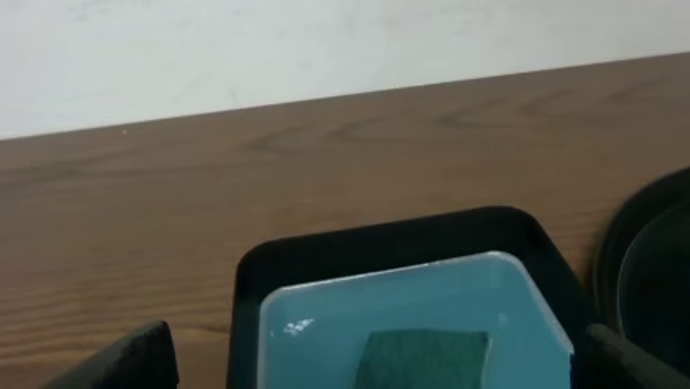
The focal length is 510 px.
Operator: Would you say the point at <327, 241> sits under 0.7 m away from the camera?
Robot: Yep
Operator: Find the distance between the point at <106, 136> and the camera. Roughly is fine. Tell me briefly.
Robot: The point at <106, 136> lies at roughly 0.56 m from the camera.
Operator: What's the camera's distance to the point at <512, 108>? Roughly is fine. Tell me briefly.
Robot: The estimated depth of the point at <512, 108> from the camera is 0.53 m.
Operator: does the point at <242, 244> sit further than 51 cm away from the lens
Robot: Nope
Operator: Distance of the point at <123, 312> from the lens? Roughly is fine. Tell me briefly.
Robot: Along the camera's viewing axis, the point at <123, 312> is 0.34 m out.
